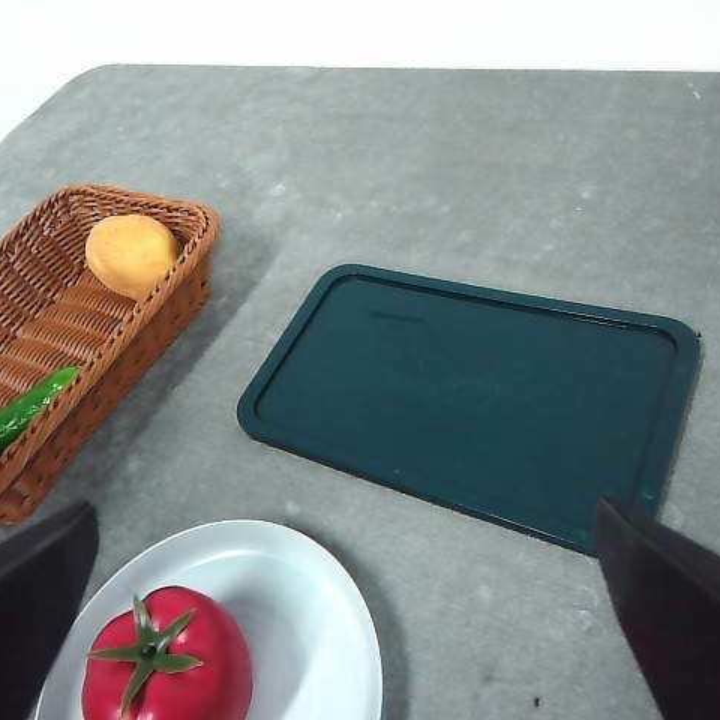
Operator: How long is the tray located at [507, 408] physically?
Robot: 10.5 inches.
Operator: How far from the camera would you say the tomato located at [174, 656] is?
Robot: 12.1 inches.
